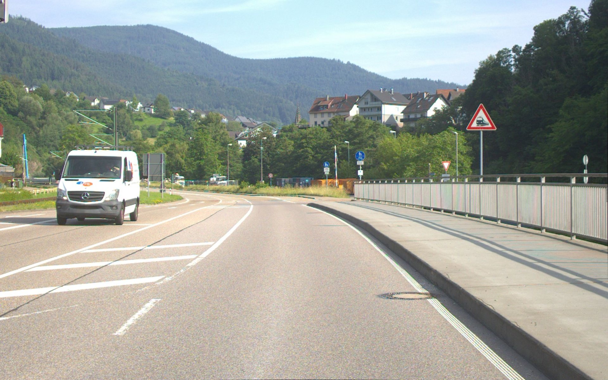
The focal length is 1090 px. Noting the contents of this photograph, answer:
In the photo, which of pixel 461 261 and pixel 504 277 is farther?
pixel 461 261

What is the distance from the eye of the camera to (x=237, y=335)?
33.5 ft

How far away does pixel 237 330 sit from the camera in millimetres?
10571

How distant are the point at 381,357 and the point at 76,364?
2.48 m

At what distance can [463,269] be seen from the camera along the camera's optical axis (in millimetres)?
15194

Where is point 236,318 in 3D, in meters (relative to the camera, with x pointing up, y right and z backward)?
(-1.38, -0.68, -11.37)

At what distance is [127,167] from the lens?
3485 centimetres

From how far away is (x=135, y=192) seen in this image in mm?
33433

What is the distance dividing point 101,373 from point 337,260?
1106 cm

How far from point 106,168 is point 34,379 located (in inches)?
1078

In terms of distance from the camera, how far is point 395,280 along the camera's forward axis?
15.6 m

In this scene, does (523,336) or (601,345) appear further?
(523,336)

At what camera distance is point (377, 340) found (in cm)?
993

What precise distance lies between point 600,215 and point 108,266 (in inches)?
324

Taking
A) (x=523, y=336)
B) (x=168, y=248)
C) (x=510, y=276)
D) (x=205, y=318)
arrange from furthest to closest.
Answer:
(x=168, y=248), (x=510, y=276), (x=205, y=318), (x=523, y=336)

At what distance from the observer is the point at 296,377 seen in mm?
8227

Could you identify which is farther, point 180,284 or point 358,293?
point 180,284

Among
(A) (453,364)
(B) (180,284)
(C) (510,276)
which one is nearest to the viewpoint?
(A) (453,364)

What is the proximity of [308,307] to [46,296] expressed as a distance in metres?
3.32

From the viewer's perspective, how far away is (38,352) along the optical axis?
9167mm

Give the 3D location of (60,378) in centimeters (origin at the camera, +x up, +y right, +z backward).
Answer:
(-143, -181, -815)

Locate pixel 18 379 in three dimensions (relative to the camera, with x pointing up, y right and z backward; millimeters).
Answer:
(-1429, -2109, -8082)

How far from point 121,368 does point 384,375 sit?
6.87 feet
